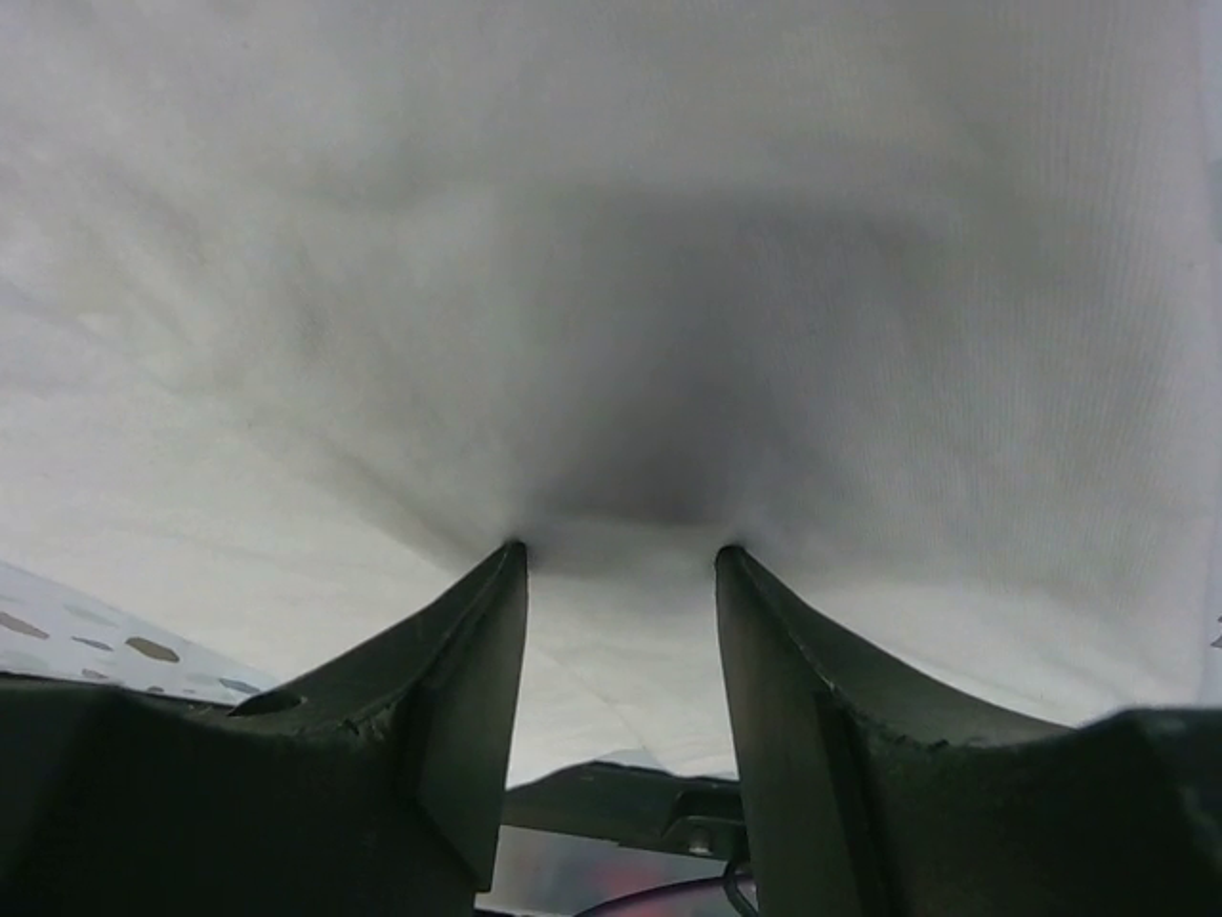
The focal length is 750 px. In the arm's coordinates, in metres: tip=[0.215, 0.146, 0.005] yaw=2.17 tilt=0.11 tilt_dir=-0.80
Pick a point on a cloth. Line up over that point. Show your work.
Cloth: pixel (388, 287)
Where the gripper would land: (619, 559)
Gap right in the image ≈ -0.032 m
Gap up in the image ≈ 0.063 m
Image right, in the arm's axes = (cos(yaw), sin(yaw)) = (cos(2.17), sin(2.17)) = (-0.564, 0.826)
Image up, in the arm's axes = (-sin(yaw), cos(yaw)) = (-0.826, -0.564)
Move = gap right × image right + gap up × image up = -0.032 × (-0.564, 0.826) + 0.063 × (-0.826, -0.564) = (-0.034, -0.062) m
Target = tip + move = (0.215, 0.146) + (-0.034, -0.062) = (0.181, 0.084) m
Distance to move = √((-0.034)² + (-0.062)²) = 0.071 m
Lined up to begin with (within 0.02 m)? 0.071 ≥ 0.02, so no
